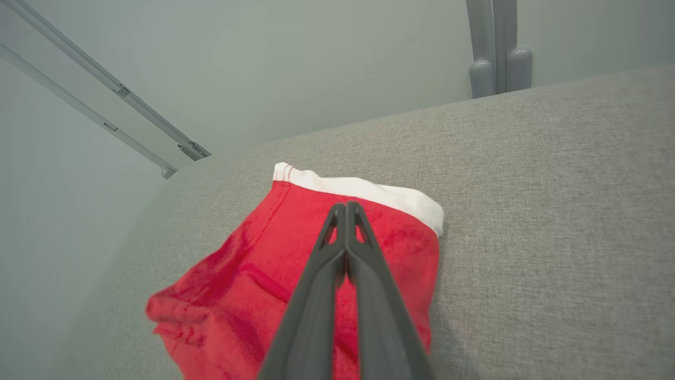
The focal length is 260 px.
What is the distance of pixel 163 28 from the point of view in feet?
1.982

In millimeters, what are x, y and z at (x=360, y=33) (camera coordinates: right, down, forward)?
(42, -301, 503)

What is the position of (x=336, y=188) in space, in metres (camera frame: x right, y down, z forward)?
(-0.002, 0.000, 0.189)

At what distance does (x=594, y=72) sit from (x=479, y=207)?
1.589 feet

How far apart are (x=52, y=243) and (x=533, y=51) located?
3.744 ft

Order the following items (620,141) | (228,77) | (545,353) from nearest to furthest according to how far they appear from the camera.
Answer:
(545,353), (620,141), (228,77)

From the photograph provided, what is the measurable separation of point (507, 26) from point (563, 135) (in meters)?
0.344

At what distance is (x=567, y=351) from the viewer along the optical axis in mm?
127

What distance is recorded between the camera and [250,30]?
1.830ft

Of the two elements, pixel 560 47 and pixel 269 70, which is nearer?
pixel 560 47

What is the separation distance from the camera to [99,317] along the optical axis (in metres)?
0.358

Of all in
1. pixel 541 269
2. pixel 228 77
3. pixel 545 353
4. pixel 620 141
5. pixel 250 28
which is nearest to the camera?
pixel 545 353

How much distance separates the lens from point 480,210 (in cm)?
19.1

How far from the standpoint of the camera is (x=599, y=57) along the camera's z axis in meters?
0.425

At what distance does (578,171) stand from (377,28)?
43.4 cm

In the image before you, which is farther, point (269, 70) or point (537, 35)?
point (269, 70)

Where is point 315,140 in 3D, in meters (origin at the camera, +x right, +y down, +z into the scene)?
(-0.033, -0.068, 0.368)

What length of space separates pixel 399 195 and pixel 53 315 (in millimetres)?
901

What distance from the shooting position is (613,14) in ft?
1.223

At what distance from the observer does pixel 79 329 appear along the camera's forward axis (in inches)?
14.77

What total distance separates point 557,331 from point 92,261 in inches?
38.40

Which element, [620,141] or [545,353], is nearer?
[545,353]

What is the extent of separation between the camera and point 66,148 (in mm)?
675
